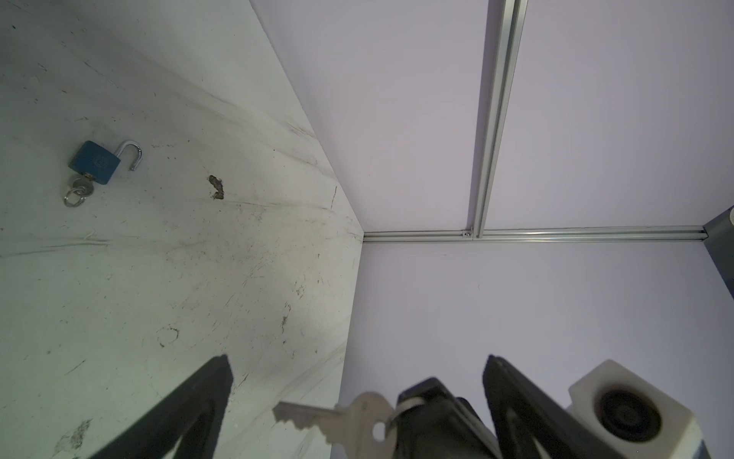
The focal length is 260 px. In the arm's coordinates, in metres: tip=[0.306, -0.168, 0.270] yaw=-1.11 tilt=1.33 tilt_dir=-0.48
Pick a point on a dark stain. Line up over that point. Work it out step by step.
Dark stain: at (216, 186)
Where the gripper would land: (358, 375)
Error right in the picture ≈ 0.166 m (as if seen from straight overhead; perspective puts the point's pixel left of the landing spot)
Error up in the picture ≈ 0.133 m
Picture right, in the arm's axes = (cos(yaw), sin(yaw)) = (cos(-1.11), sin(-1.11)) = (0.445, -0.896)
Picture up, in the arm's axes = (-sin(yaw), cos(yaw)) = (0.896, 0.445)
Move = error right × picture right + error up × picture up = 0.166 × (0.445, -0.896) + 0.133 × (0.896, 0.445) = (0.193, -0.090) m
Target = tip + move = (0.306, -0.168) + (0.193, -0.090) = (0.499, -0.258) m
Distance to move = √(0.193² + (-0.090)²) = 0.213 m
Already lined up (within 0.02 m)? 0.213 ≥ 0.02, so no
